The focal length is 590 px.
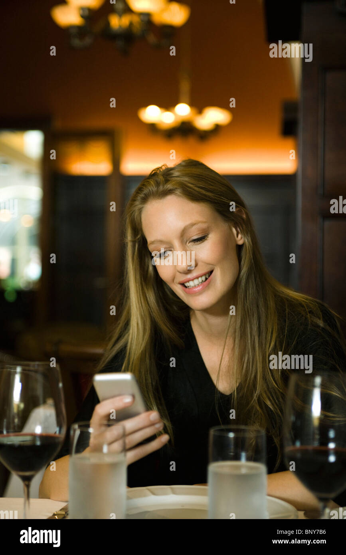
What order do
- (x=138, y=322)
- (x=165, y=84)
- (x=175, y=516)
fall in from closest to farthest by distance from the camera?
(x=175, y=516)
(x=138, y=322)
(x=165, y=84)

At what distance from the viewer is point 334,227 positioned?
92.1 inches

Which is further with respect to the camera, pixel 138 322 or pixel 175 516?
pixel 138 322

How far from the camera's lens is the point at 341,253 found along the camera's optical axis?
2340mm

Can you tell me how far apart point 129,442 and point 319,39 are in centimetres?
200

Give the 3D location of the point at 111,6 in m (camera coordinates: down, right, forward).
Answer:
(-3.07, -0.70, 6.74)

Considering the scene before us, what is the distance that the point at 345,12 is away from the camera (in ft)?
7.54

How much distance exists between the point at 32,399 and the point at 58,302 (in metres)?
6.26

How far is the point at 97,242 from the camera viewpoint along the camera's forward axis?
6.93m

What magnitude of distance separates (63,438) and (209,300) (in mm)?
749

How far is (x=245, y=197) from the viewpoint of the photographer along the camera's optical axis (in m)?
6.87

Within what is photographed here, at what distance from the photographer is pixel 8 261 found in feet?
24.3

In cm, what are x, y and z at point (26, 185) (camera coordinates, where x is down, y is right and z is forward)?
(-122, -193, 783)

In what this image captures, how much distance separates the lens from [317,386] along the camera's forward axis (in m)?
0.69

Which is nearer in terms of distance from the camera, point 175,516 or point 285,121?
point 175,516

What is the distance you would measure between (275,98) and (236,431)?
6.34 m

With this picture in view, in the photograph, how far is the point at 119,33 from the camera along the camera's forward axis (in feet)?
14.1

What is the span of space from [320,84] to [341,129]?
0.20 m

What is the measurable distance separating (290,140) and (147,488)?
6.30 metres

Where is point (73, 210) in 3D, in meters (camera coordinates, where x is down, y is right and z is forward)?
(-0.78, -1.17, 6.96)

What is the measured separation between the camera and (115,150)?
6.83 m

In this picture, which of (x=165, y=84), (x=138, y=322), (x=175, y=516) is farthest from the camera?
(x=165, y=84)
